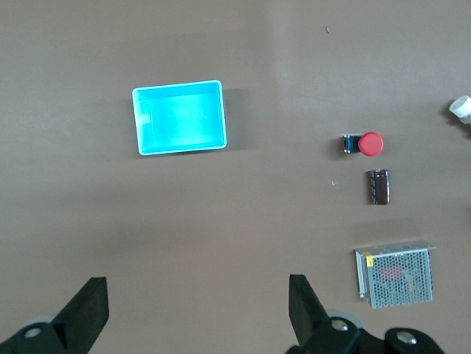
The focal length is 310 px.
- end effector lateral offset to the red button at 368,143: 24.4 cm right.
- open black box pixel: Not found.
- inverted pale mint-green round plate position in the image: Not in frame.
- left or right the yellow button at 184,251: Can't see any yellow button.
